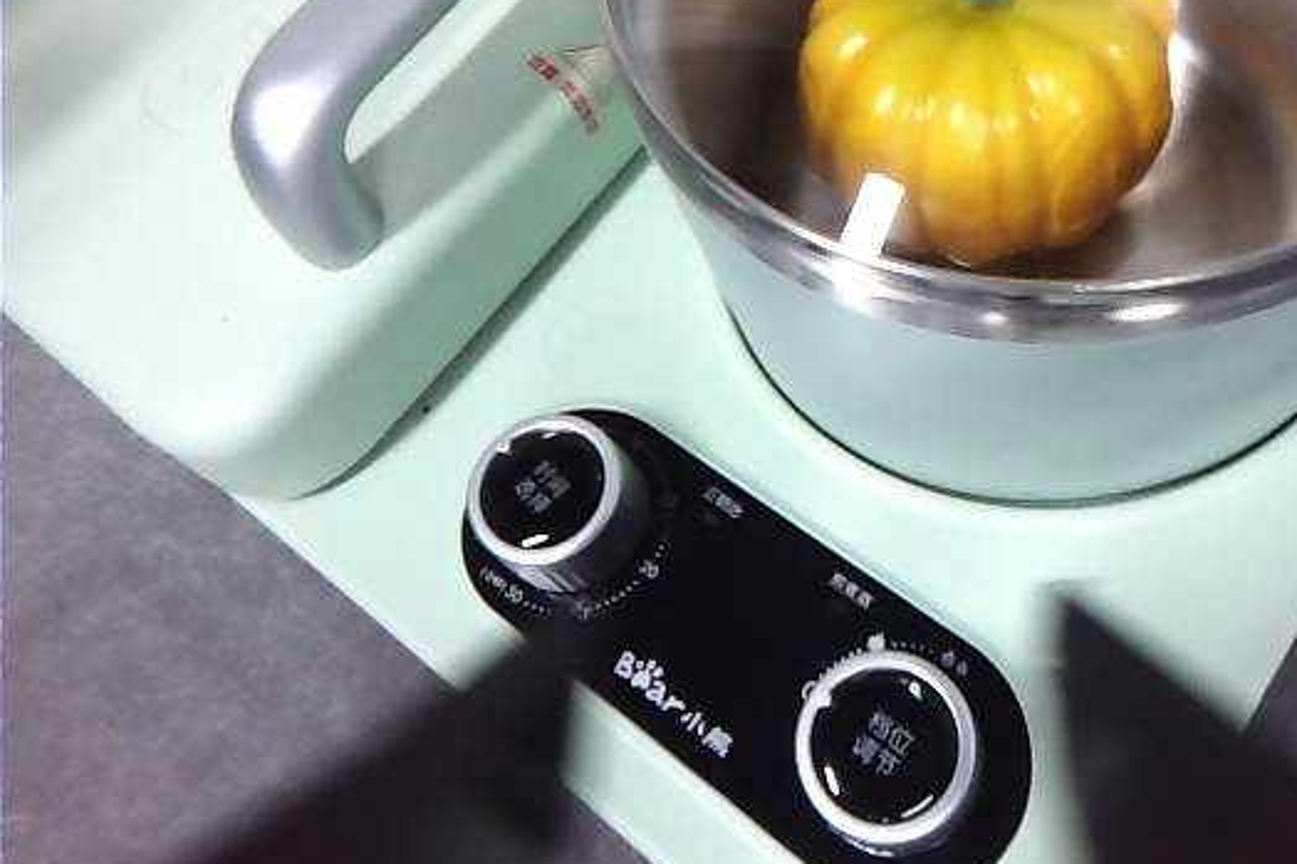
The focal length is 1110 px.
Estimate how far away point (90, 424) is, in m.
0.347
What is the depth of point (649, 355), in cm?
26.5
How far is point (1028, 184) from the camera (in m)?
0.227
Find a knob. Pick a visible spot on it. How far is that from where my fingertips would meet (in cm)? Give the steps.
Where the fingertips would meet: pixel (820, 625), depth ≈ 12.3 cm
Knob: pixel (558, 498), depth ≈ 22.9 cm
Ahead = object depth - fingertip depth = 22.9 - 12.3 = 10.6 cm
Right of the fingertips ≈ -5.3 cm
Down from the fingertips ≈ -0.1 cm
Distance = sqrt(ahead^2 + right^2 + down^2) = sqrt(10.6^2 + (-5.3)^2 + (-0.1)^2) = 11.9 cm
